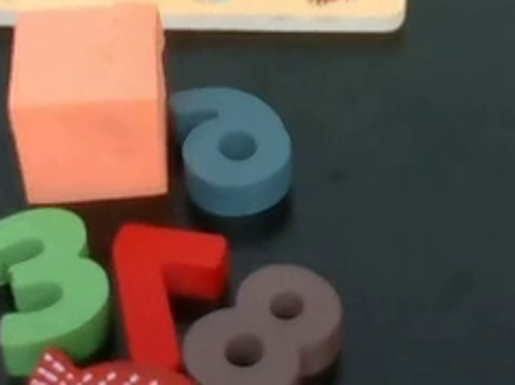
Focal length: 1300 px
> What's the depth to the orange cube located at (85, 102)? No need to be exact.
11 in
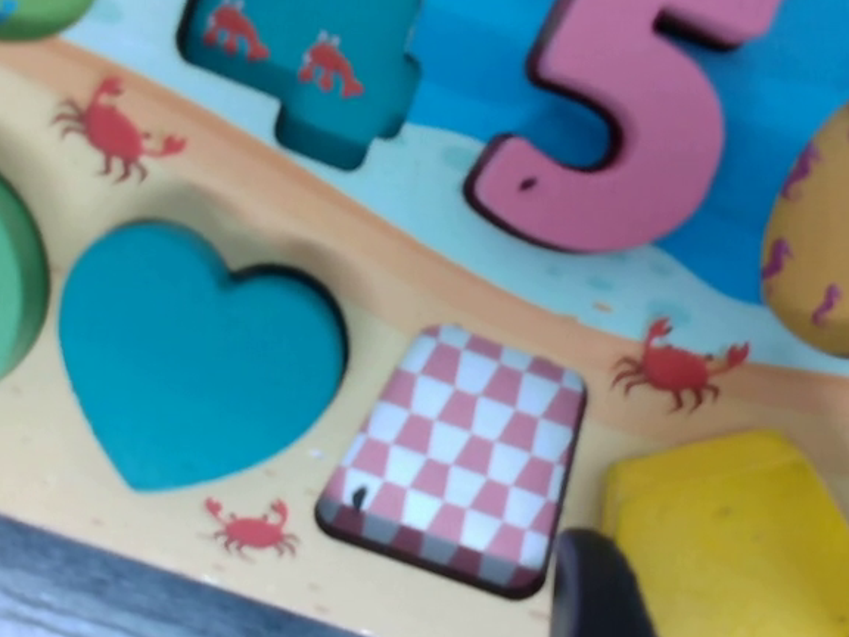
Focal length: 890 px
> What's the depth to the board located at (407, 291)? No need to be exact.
4 in
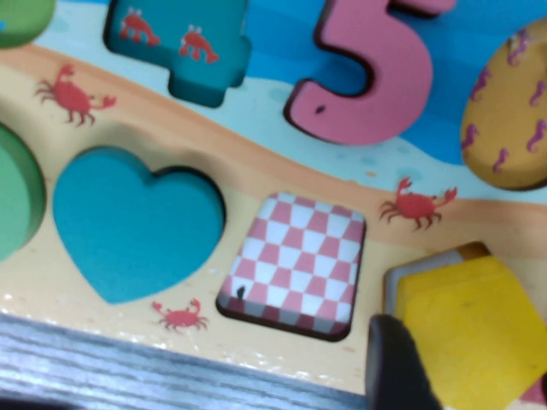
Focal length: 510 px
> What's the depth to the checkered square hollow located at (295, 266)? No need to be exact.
4 in
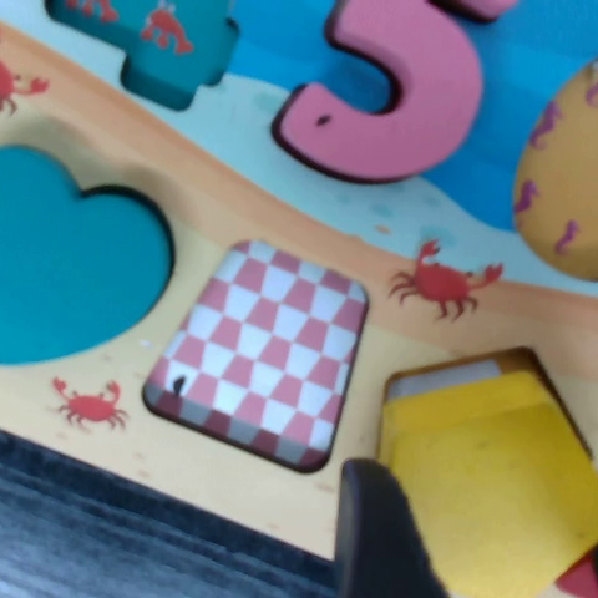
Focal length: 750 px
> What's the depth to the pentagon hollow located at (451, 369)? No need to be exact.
4 in
